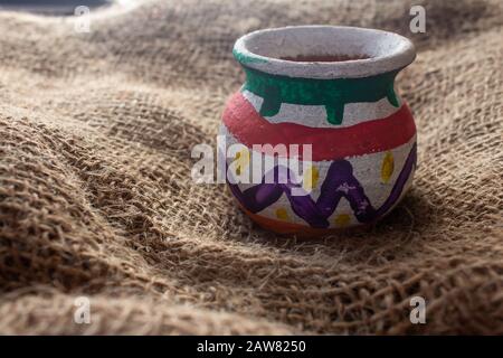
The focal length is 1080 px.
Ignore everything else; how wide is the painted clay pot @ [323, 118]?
Just about 6.6 cm.

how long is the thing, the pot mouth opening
Roughly 6.2 cm.

